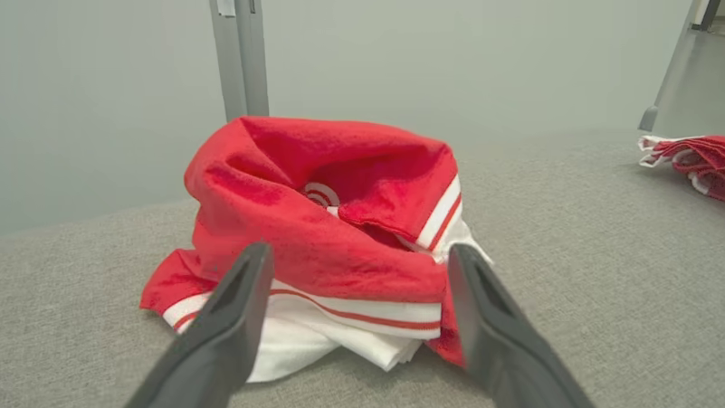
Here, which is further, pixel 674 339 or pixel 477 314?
pixel 674 339

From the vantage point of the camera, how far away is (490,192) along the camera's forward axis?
0.392 meters

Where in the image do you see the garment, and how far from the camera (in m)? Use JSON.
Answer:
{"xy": [320, 221], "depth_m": 0.214}

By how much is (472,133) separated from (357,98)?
27.0 centimetres

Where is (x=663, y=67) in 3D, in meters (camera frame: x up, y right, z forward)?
(0.316, 0.698, 1.051)

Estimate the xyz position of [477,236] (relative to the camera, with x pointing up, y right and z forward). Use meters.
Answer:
(-0.024, 0.084, 0.325)

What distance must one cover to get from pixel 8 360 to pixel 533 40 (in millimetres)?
906

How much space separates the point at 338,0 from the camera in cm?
66.7

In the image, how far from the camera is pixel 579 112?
100.5cm

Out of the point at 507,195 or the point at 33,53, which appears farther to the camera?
the point at 33,53

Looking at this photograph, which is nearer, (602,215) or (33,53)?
(602,215)

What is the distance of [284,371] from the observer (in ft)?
0.676

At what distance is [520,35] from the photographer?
0.841 meters

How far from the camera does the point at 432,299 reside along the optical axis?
194 mm

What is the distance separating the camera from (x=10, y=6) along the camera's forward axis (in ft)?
1.606

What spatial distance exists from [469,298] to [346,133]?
185mm

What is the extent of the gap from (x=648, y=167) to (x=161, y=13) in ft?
1.922

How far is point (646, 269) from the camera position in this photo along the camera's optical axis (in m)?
0.303
